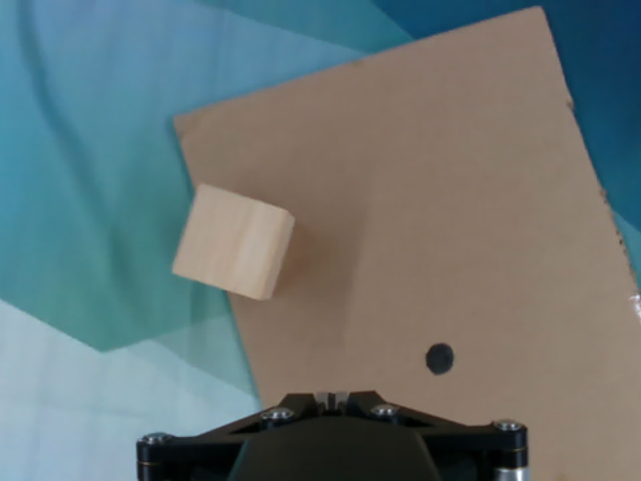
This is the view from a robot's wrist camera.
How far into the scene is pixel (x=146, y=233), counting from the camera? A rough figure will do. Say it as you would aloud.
Seventeen inches
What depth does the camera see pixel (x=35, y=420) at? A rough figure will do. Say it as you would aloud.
Seventeen inches
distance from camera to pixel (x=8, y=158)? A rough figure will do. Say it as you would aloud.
Seventeen inches
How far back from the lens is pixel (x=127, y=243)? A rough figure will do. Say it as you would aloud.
Seventeen inches
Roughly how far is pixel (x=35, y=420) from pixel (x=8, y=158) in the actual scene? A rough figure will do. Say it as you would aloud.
Seven inches
